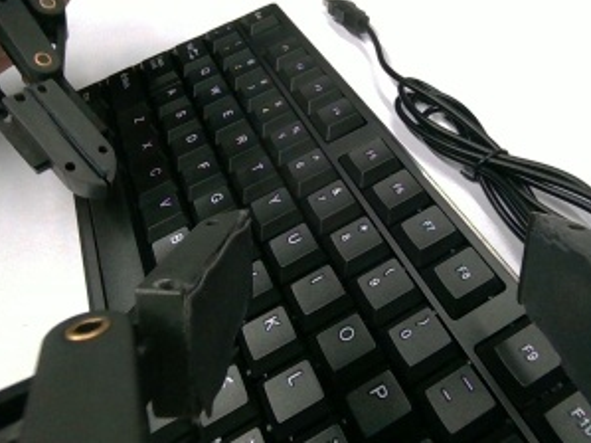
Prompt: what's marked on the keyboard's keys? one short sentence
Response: They have light-coloured letters, numbers and symbols printed on them.

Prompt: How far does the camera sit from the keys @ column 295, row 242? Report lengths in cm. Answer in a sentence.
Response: Relative to the camera, the keys @ column 295, row 242 sit at a depth of 14.6 cm.

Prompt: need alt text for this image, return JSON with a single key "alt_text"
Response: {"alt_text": "Black keyboard and a coiled black cable on a white surface, with dark gripper parts in view"}

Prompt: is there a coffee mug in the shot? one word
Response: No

